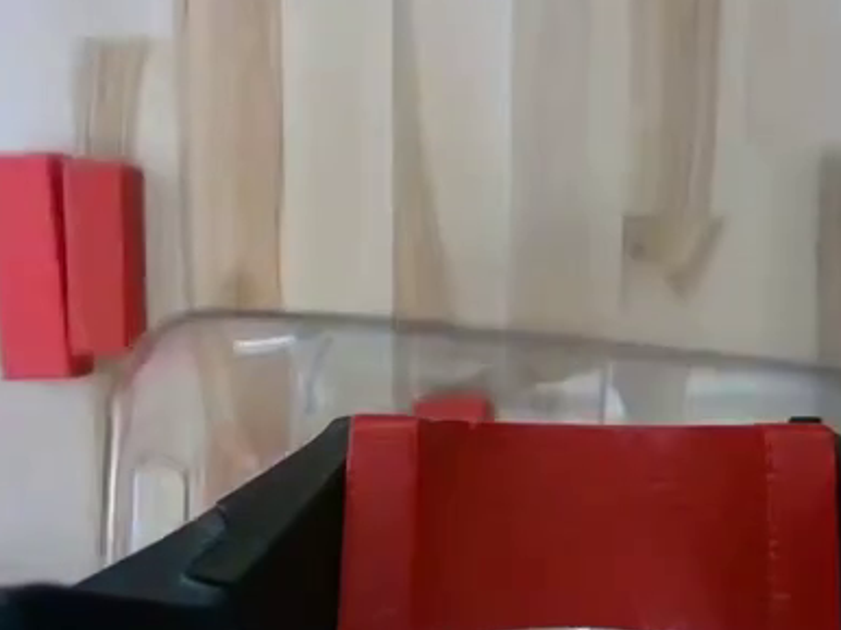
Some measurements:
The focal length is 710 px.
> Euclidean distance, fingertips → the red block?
0.9 inches
